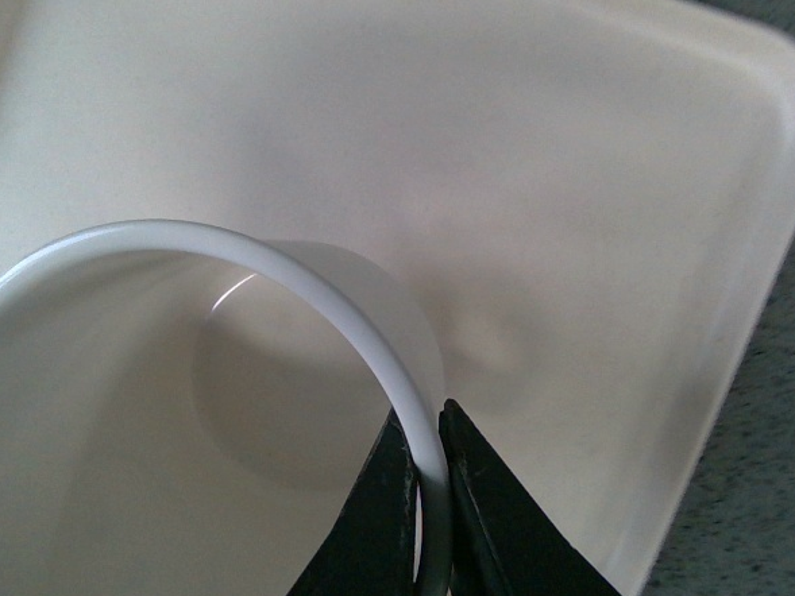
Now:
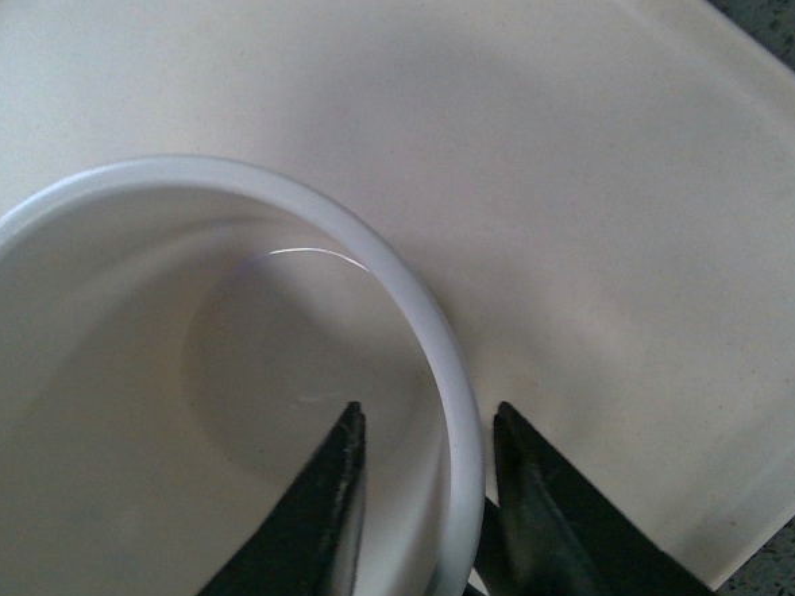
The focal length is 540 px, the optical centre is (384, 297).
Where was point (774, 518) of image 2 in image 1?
[749, 323]
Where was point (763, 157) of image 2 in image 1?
[630, 50]
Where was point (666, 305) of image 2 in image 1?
[602, 192]
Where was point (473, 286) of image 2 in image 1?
[448, 236]
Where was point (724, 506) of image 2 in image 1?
[709, 330]
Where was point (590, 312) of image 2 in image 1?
[546, 220]
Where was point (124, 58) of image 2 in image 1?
[103, 164]
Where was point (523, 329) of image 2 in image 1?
[500, 254]
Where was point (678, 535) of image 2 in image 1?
[684, 367]
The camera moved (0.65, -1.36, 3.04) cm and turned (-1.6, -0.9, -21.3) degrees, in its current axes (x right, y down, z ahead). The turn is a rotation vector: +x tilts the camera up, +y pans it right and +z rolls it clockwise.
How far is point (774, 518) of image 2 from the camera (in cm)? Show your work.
Same point in image 1: (749, 323)
Lens distortion: small
Without the rotation = (749, 323) rotated by (1.6, 0.9, 21.3) degrees = (728, 442)
Disparity in y = 442 - 518 = -76 px
Pixels from centre = 442 - 297 = 145 px
Depth = (focal length × move down - pixels from centre × move ahead) / disparity = (540 × (-1.36) - 145 × 3.04) / (-76) = (-734.4 - 440.8) / (-76) = -1175.2 / (-76) = 15.5 cm
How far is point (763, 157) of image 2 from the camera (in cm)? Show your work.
Same point in image 1: (630, 50)
Lens distortion: small
Without the rotation = (630, 50) rotated by (1.6, 0.9, 21.3) degrees = (720, 140)
Disparity in x = 720 - 763 = -43 px
Pixels from centre = 720 - 384 = 336 px
Depth = (focal length × move right - pixels from centre × move ahead) / disparity = (540 × 0.65 - 336 × 3.04) / (-43) = (351 - 1021.44) / (-43) = -670.44 / (-43) = 15.6 cm
